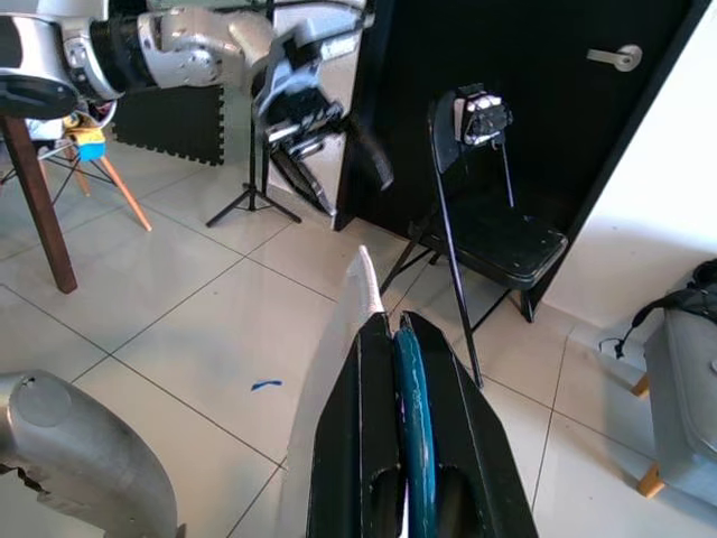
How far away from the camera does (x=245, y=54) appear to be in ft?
1.187

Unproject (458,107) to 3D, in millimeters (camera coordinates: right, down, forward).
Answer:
(225, -368, 1036)

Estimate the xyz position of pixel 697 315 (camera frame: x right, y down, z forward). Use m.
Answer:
(0.794, 0.120, 1.051)

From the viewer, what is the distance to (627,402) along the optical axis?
1228 millimetres

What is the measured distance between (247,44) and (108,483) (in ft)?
1.385

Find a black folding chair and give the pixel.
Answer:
(489, 223)

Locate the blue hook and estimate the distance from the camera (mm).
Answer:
(409,414), 70 mm

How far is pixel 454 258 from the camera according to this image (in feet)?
3.696

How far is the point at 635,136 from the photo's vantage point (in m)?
1.101

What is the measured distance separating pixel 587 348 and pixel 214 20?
1.361m

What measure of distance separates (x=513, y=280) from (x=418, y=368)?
1056mm

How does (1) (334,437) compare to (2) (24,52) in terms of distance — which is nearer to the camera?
(1) (334,437)

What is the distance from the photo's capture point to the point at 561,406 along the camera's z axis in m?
1.194

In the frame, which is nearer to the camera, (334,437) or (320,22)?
(334,437)

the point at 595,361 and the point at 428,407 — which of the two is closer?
the point at 428,407

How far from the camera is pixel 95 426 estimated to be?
412 millimetres

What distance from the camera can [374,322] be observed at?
9.7 centimetres

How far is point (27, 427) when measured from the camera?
1.170ft

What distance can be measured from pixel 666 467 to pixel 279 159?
104.5 centimetres
